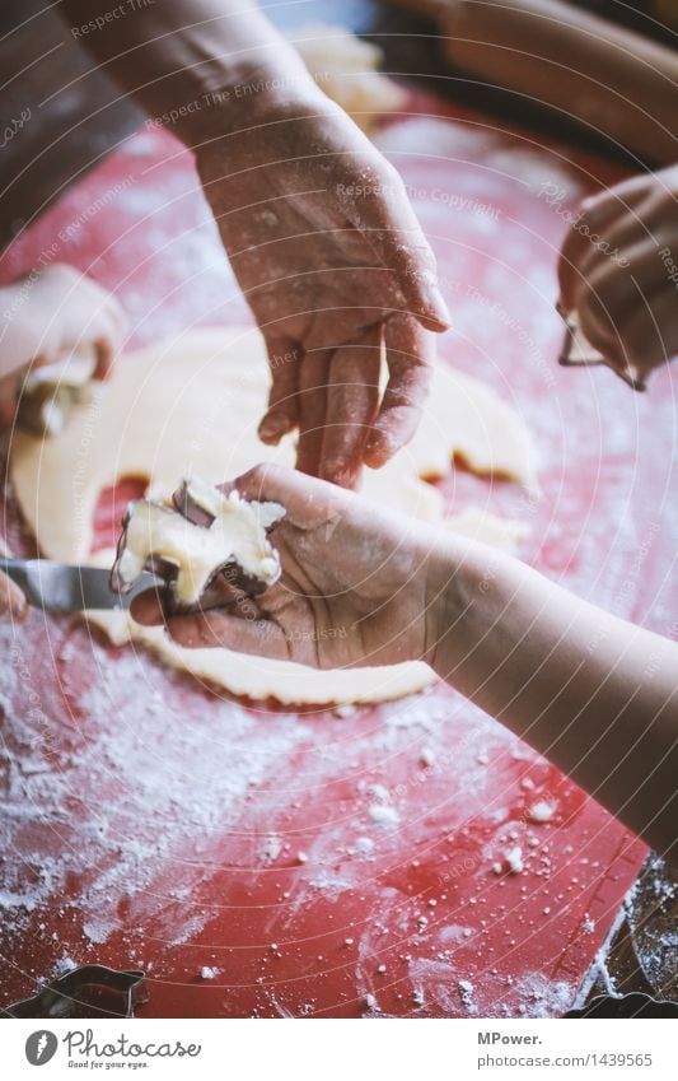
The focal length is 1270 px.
The metal cookie cutter at pixel [588, 353] has a depth from the camera of 0.673 metres.
From the viewpoint of this photo, the rolled-out dough at pixel [218, 446] is 0.634 metres away.
Checking the spot at pixel [475, 471] against the spot at pixel [504, 591], the farther from the camera turns out to be the spot at pixel [475, 471].
From the viewpoint of this photo, the spot at pixel [461, 736] is 0.641 metres away.
The spot at pixel [26, 405] sits 0.690 metres from the camera.
Between the metal cookie cutter at pixel [588, 353] and the rolled-out dough at pixel [218, 446], the distance is 0.202 metres.
In the real scene, the spot at pixel [504, 591] and the spot at pixel [475, 471] are separated by 0.132 metres, point to point.
